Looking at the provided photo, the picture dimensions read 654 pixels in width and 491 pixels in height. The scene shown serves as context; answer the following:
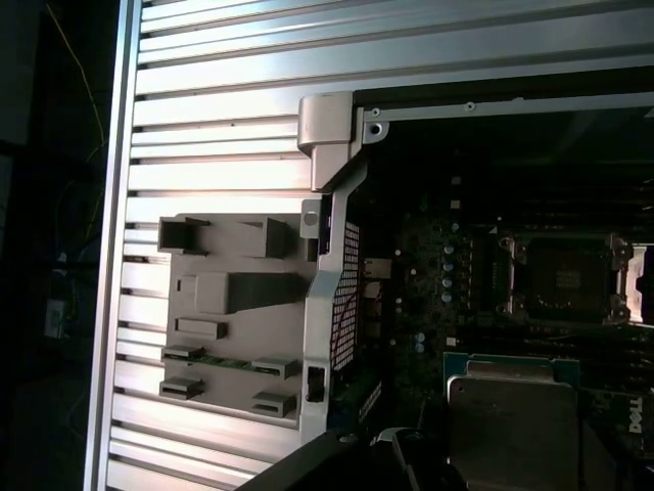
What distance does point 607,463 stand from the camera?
101 mm

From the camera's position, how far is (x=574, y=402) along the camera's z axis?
122 mm

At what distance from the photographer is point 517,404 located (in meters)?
0.126

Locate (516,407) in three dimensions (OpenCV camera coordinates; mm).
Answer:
(59, 49, 126)

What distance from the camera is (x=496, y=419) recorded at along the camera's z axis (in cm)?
12.7

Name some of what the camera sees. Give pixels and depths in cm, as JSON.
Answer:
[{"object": "cpu", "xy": [511, 425], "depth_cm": 12.5}]

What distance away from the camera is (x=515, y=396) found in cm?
12.7

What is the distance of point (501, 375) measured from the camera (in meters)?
0.134

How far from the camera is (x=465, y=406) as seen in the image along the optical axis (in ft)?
0.431

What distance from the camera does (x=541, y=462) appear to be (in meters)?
0.119

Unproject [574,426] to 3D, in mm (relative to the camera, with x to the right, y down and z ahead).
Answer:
(74, 52, 119)
